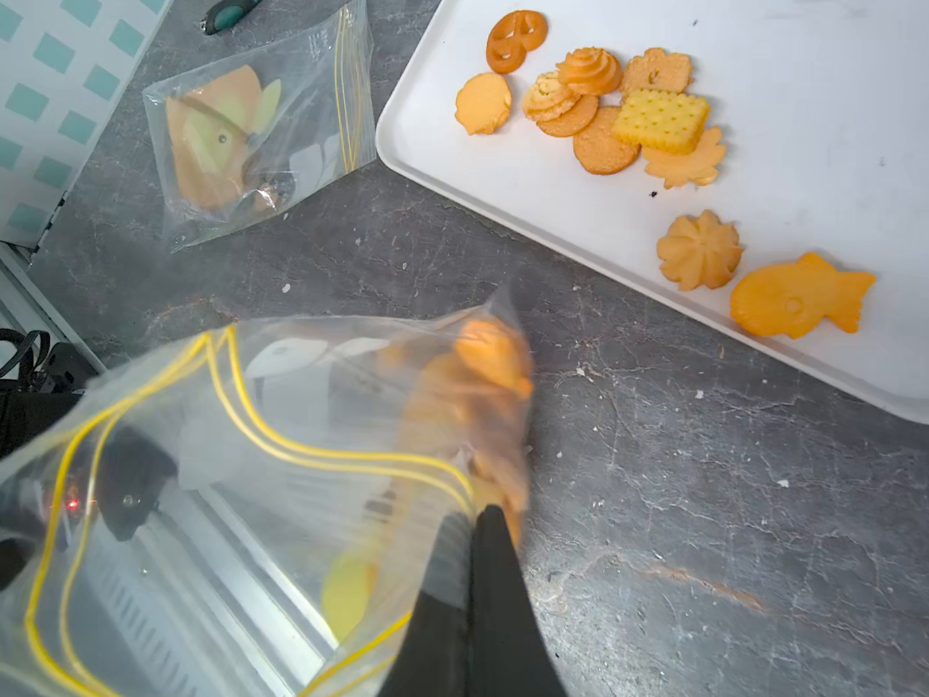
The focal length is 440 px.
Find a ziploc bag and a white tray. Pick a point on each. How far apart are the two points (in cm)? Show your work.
Ziploc bag: at (259, 126), depth ≈ 39.7 cm
White tray: at (895, 47), depth ≈ 24.5 cm
Difference in the image plane ≈ 42.4 cm
Depth difference = 39.7 - 24.5 = 15.2 cm
Total distance = √(difference in the image plane² + depth difference²) = √(42.4² + 15.2²) = 45.0 cm
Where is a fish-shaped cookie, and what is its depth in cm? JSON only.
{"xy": [786, 296], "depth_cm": 22.6}
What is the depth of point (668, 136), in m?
0.255
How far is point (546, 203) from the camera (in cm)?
29.8
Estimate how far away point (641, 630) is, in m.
0.234
